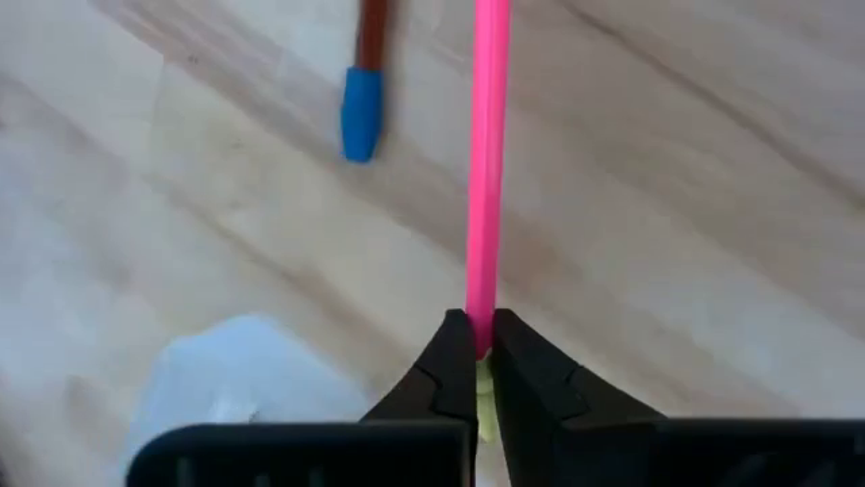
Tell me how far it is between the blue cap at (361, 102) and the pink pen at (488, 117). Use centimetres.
4.0cm

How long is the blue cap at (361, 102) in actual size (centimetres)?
2.4cm

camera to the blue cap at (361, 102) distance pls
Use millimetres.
113mm

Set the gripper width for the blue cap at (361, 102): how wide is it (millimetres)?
11mm

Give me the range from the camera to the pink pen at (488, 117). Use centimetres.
8.9cm

